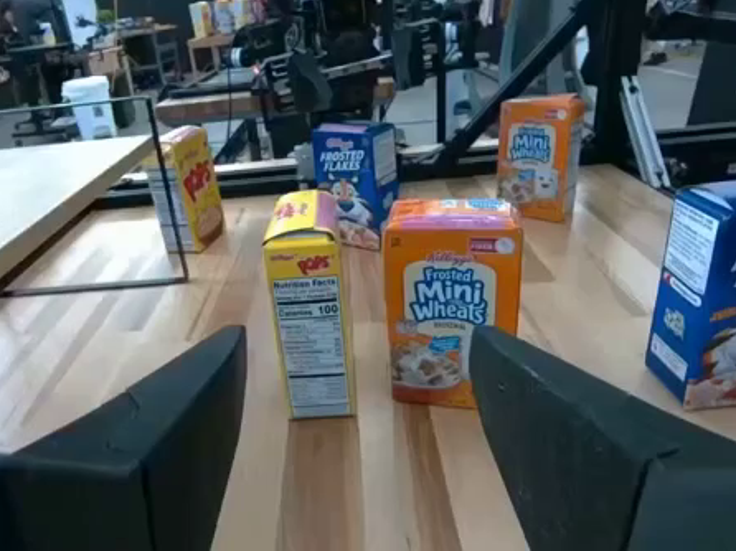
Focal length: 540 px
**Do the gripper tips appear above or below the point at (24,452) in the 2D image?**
above

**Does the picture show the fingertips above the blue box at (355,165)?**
no

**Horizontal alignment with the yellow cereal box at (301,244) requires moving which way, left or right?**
left

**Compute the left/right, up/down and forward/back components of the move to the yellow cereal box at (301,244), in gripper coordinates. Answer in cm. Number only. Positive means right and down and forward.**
[-1.9, 3.5, 17.4]

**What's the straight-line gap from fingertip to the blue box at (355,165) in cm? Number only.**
42.6

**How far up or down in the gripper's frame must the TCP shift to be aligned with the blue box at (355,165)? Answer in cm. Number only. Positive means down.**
3.8

